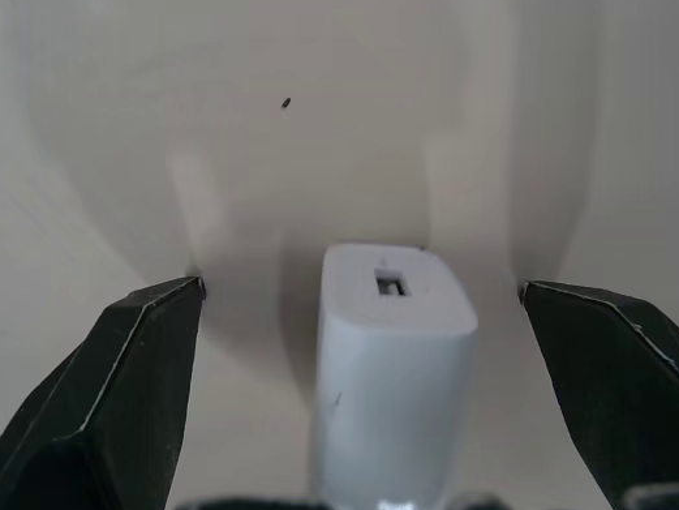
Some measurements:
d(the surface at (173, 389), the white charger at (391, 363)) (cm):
3.5
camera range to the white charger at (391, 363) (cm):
7.5
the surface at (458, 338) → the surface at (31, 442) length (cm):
5.5
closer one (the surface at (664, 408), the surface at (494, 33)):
surface at (664, 408)
